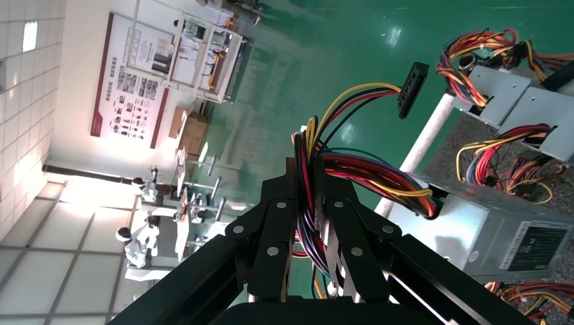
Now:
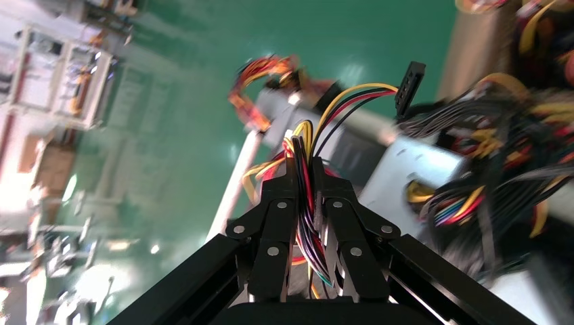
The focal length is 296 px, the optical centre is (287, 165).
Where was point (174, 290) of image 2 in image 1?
on the gripper
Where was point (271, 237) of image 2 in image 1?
on the gripper
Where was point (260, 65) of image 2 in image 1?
[470, 40]
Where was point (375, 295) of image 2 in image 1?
on the gripper
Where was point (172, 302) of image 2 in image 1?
on the gripper
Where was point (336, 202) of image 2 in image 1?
on the gripper
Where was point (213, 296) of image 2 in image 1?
on the gripper
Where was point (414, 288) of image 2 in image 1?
on the gripper
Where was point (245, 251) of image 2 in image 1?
on the gripper
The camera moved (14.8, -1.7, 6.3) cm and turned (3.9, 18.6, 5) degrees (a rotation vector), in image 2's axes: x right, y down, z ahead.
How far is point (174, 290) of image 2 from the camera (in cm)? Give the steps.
Match in image 1: it moves with the camera, so can't triangulate
Depth ≈ 8.2 cm
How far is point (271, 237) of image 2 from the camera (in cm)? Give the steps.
Match in image 1: it moves with the camera, so can't triangulate
Depth ≈ 10.3 cm
